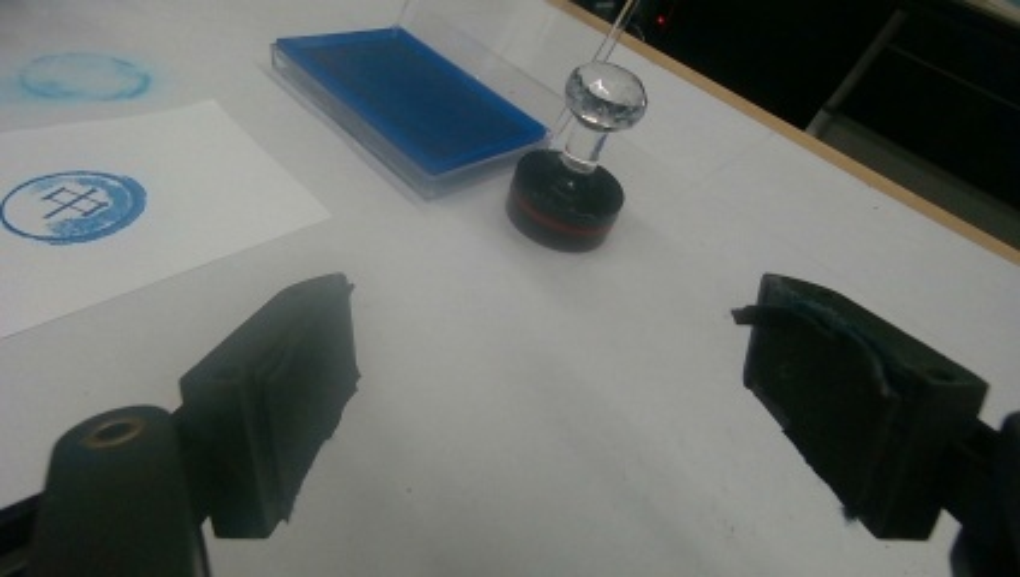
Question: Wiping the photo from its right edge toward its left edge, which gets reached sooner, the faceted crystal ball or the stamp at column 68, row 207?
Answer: the faceted crystal ball

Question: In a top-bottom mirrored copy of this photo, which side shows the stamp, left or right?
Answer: left

